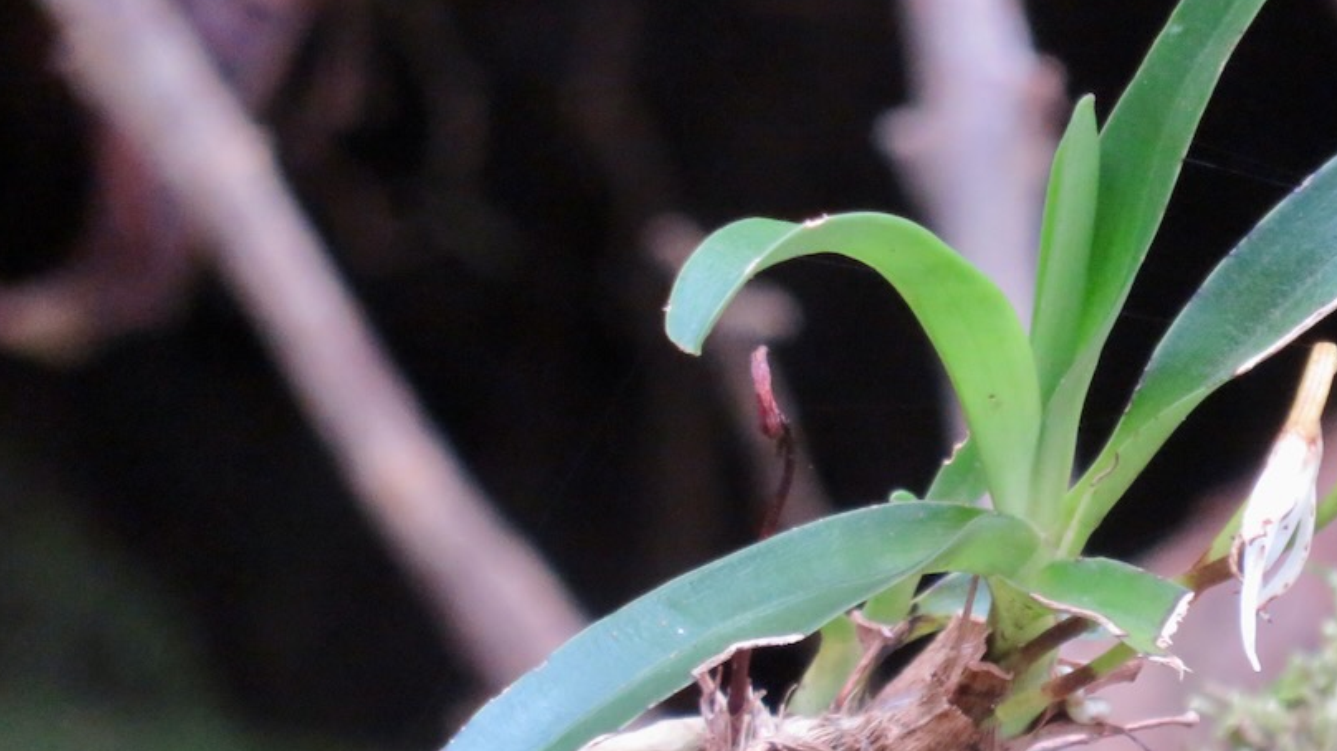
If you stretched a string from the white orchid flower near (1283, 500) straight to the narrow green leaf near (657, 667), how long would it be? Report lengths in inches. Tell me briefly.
Straight line: 2.1 inches.
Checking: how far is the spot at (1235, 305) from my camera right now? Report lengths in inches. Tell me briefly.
Depth: 7.7 inches.
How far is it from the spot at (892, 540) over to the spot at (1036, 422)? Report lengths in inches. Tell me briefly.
Looks like 0.8 inches.
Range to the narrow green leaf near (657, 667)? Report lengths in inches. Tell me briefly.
About 6.8 inches.
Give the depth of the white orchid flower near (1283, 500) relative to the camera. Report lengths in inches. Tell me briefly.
Approximately 7.0 inches.
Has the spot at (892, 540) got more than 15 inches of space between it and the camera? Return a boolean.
False
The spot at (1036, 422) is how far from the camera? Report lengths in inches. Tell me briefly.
Depth: 7.7 inches.
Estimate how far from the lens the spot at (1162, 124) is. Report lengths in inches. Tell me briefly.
I'd say 7.7 inches.
